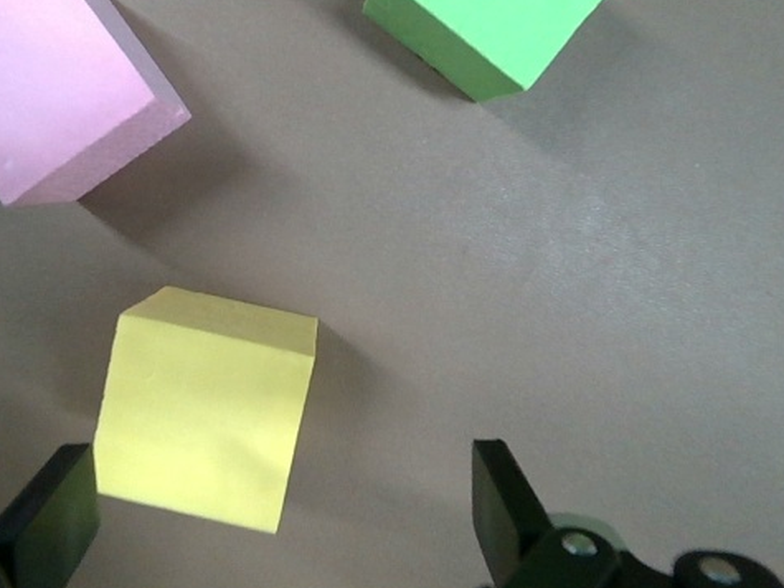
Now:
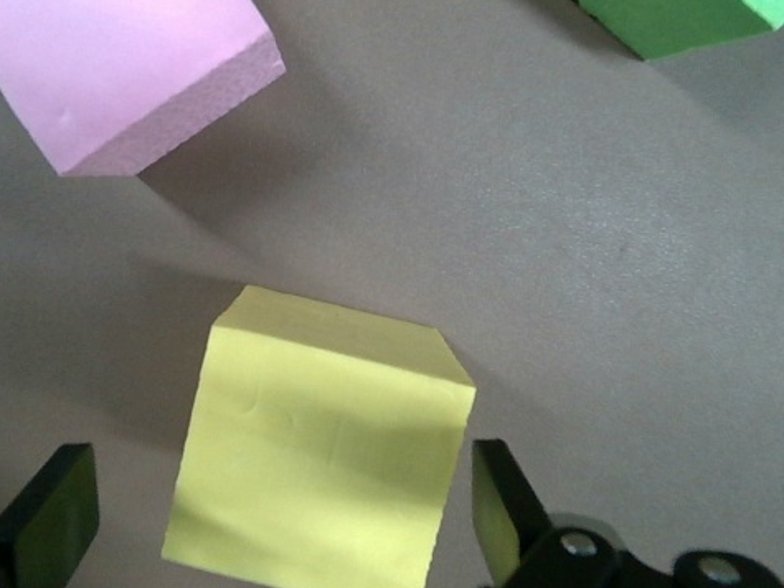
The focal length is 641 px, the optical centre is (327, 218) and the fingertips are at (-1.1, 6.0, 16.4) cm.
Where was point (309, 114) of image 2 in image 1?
[212, 150]
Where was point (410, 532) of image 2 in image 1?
[270, 465]
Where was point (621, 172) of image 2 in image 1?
[461, 191]
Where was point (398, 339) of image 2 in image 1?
[275, 325]
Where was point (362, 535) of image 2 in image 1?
[234, 469]
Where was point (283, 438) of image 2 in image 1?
[174, 397]
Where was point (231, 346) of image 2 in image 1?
[134, 329]
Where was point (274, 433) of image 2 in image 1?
[168, 394]
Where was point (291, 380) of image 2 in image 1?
[179, 355]
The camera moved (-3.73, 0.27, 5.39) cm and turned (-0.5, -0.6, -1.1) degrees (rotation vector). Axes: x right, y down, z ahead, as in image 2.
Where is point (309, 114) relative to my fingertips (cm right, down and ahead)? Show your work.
Match in image 1: (212, 150)
Lens distortion: small
Without the rotation = (212, 150) rotated by (0.5, 0.6, 1.1) degrees = (220, 142)
Shift in x = 220 - 309 = -89 px
Pixels from centre = 220 - 327 = -107 px
Depth = (focal length · move right - pixels from centre · move ahead) / shift = (641 · (-3.73) - (-107) · 5.39) / (-89) = (-2390.93 - (-576.73)) / (-89) = -1814.2 / (-89) = 20.4 cm
Right of the camera = (x - centre x) · depth / focal length = (309 - 327) · 20.4 / 641 = -0.6 cm
Down from the camera = (y - centre y) · depth / focal length = (114 - 218) · 20.4 / 641 = -3.3 cm
Offset = (right, down, depth) - fingertips = (-0.6, -3.3, 20.4) - (-1.1, 6.0, 16.4) = (0.5, -9.3, 4.0) cm
Between the fingers? no
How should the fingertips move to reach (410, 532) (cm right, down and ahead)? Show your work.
Match in image 1: (270, 465)
Lens distortion: small
Without the rotation = (270, 465) rotated by (0.5, 0.6, 1.1) degrees = (272, 457)
Shift in x = 272 - 410 = -138 px
Pixels from centre = 272 - 327 = -55 px
Depth = (focal length · move right - pixels from centre · move ahead) / shift = (641 · (-3.73) - (-55) · 5.39) / (-138) = (-2390.93 - (-296.45)) / (-138) = -2094.48 / (-138) = 15.2 cm
Right of the camera = (x - centre x) · depth / focal length = (410 - 327) · 15.2 / 641 = 2.0 cm
Down from the camera = (y - centre y) · depth / focal length = (532 - 218) · 15.2 / 641 = 7.4 cm
Offset = (right, down, depth) - fingertips = (2.0, 7.4, 15.2) - (-1.1, 6.0, 16.4) = (3.1, 1.4, -1.2) cm
Between the fingers? maybe
